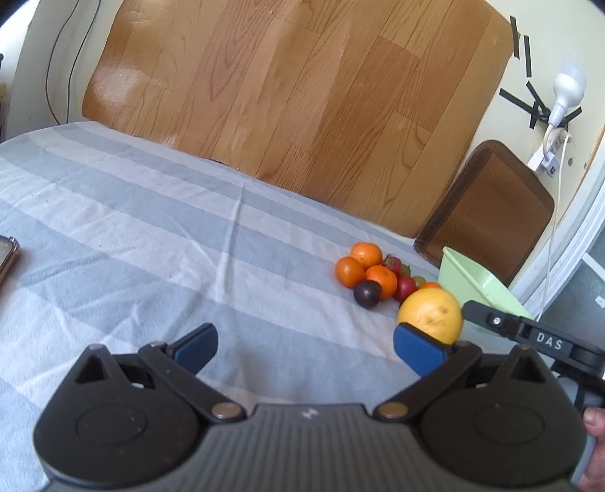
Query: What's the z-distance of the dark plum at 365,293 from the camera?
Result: About 0.264 metres.
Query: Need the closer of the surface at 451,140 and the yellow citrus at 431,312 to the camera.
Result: It looks like the yellow citrus at 431,312 is nearer.
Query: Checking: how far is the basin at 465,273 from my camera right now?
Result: The depth is 0.374 metres.
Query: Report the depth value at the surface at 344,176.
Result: I'd estimate 0.515 metres.
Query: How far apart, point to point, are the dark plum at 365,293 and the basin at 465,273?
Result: approx 0.209 metres
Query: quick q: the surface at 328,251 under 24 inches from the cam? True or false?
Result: true
